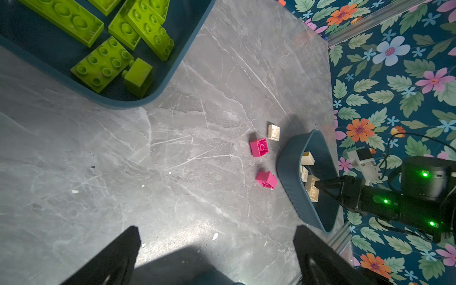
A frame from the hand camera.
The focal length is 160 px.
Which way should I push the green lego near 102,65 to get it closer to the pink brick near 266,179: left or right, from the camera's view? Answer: right
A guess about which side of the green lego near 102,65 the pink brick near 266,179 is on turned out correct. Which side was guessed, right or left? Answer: right
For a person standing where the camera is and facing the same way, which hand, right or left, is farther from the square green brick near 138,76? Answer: right
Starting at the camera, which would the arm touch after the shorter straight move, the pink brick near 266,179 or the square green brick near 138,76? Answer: the square green brick
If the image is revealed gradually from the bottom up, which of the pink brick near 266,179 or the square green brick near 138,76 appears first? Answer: the pink brick
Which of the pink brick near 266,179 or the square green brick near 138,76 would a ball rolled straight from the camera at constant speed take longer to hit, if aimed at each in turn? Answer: the pink brick
